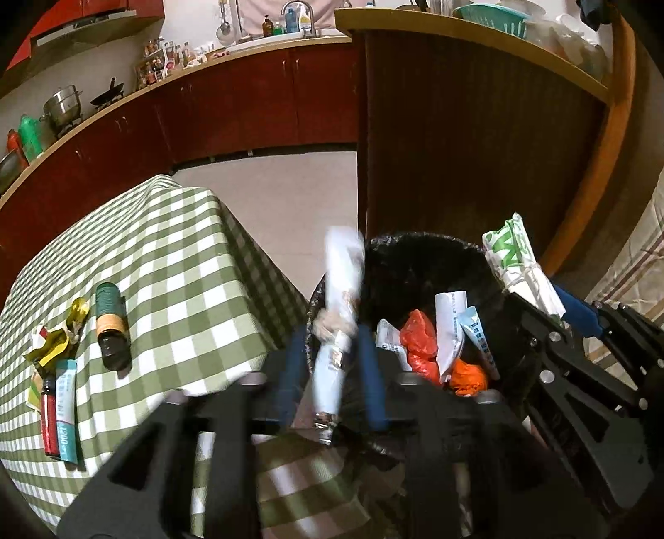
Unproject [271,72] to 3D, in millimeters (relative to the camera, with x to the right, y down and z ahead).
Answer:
(-361, -1144, 1139)

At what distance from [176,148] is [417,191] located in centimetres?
186.6

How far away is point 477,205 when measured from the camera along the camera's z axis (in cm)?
50.4

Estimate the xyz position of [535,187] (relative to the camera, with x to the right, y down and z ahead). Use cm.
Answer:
(46.1, -18.6, 42.7)

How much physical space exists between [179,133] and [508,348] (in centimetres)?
207.8

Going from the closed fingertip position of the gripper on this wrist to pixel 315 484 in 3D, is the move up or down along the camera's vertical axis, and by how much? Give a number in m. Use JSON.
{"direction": "down", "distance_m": 0.059}

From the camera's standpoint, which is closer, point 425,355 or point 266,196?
point 425,355

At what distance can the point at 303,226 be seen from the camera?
3.685 ft

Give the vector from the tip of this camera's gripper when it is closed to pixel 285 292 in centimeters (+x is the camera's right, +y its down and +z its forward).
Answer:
(-7.6, 0.2, 27.2)

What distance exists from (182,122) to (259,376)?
6.461 feet

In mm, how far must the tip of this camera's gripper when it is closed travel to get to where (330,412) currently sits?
44

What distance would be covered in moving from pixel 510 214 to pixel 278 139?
147.4cm

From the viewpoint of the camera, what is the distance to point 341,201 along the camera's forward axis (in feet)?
4.006

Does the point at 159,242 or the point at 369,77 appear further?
the point at 369,77

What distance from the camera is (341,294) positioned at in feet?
0.400

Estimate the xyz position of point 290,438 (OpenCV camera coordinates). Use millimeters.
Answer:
(-20, 77, 97)

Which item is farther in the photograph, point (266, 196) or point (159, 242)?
point (266, 196)

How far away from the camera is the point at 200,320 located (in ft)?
0.455

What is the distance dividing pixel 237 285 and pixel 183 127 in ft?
6.221

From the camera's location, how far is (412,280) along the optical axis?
11.24 inches

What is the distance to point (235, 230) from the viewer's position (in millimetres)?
282

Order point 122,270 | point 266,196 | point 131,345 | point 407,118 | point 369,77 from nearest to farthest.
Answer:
point 131,345 < point 122,270 < point 369,77 < point 407,118 < point 266,196

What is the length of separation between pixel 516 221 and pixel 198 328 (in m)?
0.213

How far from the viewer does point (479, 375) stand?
21.4 centimetres

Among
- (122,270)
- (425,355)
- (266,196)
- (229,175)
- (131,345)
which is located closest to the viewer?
(131,345)

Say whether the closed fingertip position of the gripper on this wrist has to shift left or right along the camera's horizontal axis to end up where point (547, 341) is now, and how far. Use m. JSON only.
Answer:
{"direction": "right", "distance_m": 0.098}

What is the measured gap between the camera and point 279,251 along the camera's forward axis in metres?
1.039
